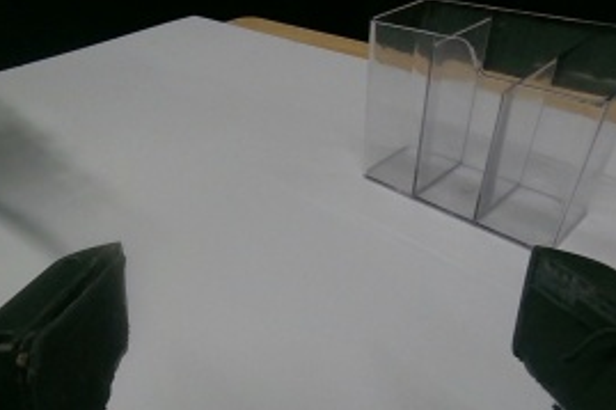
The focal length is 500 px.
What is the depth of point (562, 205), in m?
0.249
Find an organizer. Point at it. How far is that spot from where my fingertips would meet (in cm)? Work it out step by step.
Where the fingertips would meet: pixel (311, 278), depth ≈ 11.2 cm
Organizer: pixel (502, 85), depth ≈ 24.1 cm
Forward = object depth − fingertip depth = 24.1 − 11.2 = 12.9 cm
Right of the fingertips ≈ 10.3 cm
Down from the fingertips ≈ -8.6 cm
Straight-line distance = √(forward² + right² + down²) = √(12.9² + 10.3² + (-8.6)²) = 18.6 cm
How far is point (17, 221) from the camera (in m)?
0.324
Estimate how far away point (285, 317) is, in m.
0.243
